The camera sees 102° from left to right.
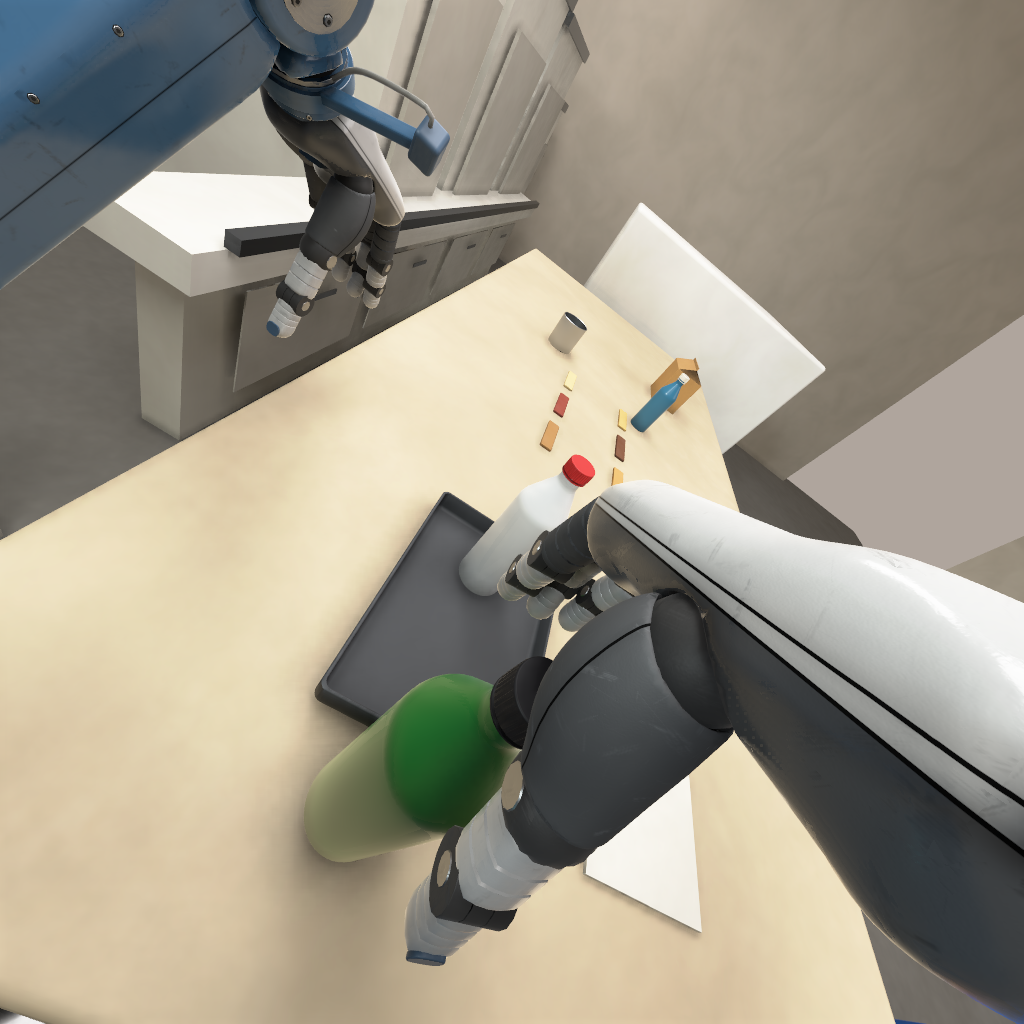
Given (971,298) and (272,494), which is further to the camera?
(971,298)

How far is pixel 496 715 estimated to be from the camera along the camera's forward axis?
0.585ft

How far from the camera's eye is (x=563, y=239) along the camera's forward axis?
4.484 meters

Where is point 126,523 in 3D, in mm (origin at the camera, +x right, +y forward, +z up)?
(-373, 402, -11)

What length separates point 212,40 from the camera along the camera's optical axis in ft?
0.732

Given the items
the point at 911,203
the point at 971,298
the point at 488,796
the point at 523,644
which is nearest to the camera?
the point at 488,796

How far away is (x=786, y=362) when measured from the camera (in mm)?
2231

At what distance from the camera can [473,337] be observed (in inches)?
42.19

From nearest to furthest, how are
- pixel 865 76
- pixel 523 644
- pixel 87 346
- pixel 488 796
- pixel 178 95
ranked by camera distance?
pixel 488 796, pixel 178 95, pixel 523 644, pixel 87 346, pixel 865 76

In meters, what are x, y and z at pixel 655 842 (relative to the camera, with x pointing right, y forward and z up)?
(0.168, 0.487, -0.387)

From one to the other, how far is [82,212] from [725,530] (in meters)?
0.399

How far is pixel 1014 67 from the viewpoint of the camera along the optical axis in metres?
3.143

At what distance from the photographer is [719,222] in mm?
4090

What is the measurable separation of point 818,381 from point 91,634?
601.1cm

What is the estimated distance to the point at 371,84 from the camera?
55.92 inches

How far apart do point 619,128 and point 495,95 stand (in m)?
2.513

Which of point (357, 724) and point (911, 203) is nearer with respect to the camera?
point (357, 724)

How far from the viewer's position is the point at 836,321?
14.228ft

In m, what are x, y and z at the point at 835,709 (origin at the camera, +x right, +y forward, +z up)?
(0.050, 0.064, -0.031)

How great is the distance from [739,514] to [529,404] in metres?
0.936

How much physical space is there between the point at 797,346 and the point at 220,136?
2.760 m

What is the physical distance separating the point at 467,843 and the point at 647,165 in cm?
530.1

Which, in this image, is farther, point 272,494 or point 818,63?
point 818,63
